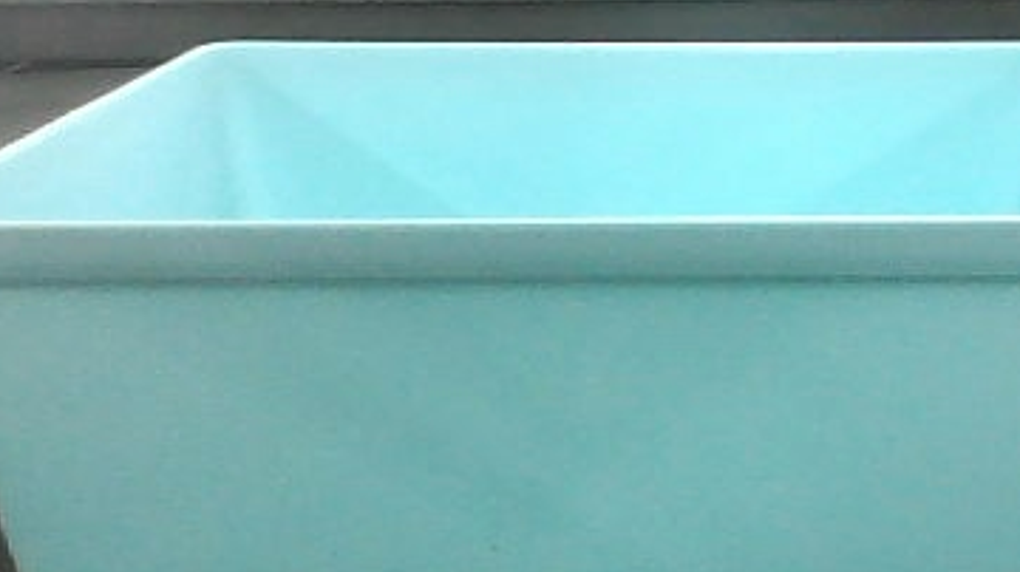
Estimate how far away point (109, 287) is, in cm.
31.7
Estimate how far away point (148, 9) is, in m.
1.08
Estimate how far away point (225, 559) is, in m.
0.35
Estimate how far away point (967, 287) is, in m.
0.31
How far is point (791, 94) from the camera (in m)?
0.52
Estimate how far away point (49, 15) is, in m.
1.08
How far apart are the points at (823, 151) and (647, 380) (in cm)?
23.4
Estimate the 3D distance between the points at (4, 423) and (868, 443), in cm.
20.7
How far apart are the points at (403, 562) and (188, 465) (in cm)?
5.7
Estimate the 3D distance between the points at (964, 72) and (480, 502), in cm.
28.4
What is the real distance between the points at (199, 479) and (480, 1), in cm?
80.2
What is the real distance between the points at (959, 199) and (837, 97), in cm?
6.1
